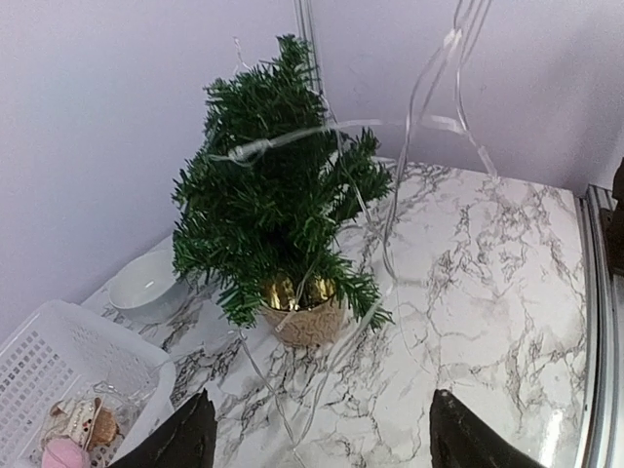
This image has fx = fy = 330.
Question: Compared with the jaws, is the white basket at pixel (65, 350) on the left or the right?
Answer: left

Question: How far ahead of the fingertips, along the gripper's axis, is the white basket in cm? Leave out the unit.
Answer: 16.8

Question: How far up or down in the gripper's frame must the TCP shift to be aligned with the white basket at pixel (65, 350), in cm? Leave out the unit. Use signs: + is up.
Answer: -17.3

